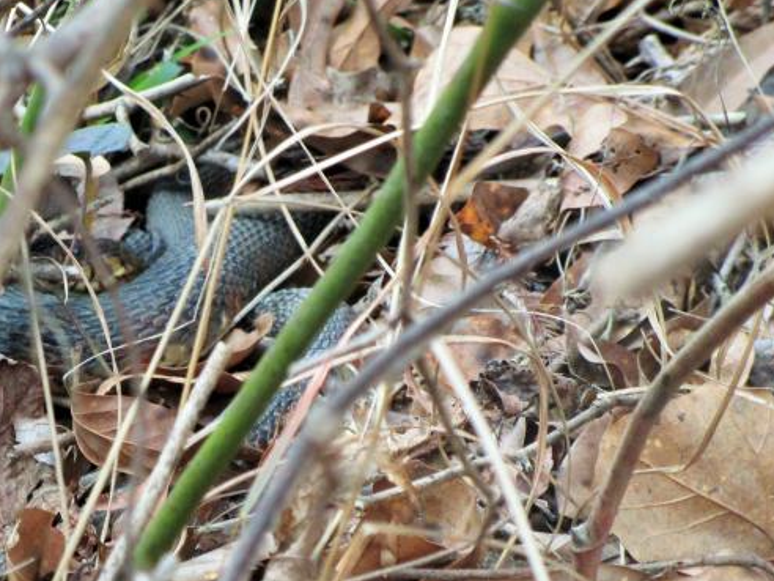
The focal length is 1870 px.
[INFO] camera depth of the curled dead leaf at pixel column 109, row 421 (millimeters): 1155
